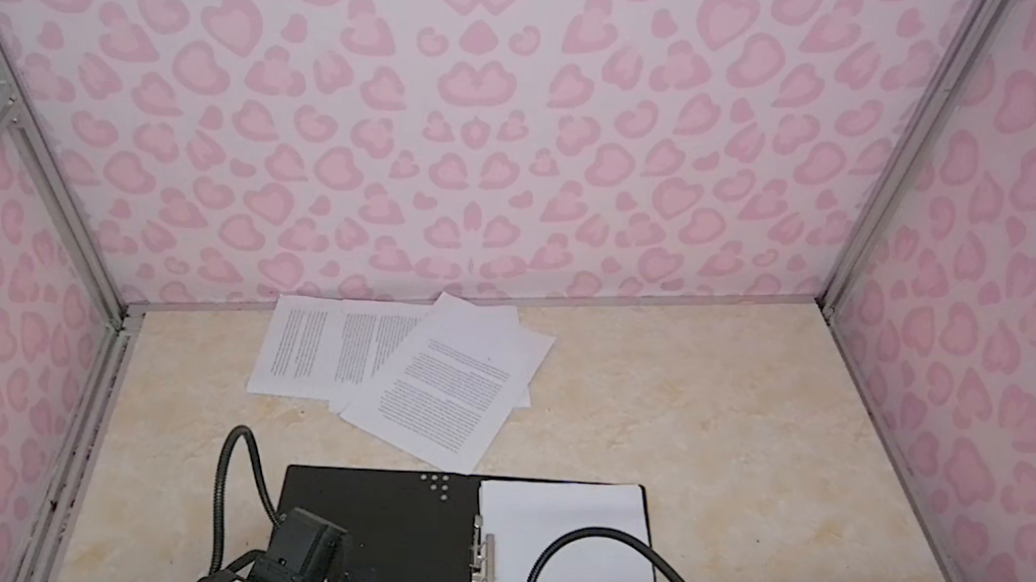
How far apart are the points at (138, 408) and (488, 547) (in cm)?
56.3
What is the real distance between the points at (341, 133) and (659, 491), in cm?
65.1
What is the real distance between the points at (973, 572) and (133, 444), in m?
1.14
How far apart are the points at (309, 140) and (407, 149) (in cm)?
13.6
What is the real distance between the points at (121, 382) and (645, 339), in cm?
81.7
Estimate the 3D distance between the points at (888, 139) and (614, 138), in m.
0.38
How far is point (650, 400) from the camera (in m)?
1.11
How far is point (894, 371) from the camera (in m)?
1.12
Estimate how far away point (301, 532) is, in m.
0.70
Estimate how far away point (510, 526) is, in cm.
96.5
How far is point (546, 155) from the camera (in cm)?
106.2
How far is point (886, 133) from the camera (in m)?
1.03
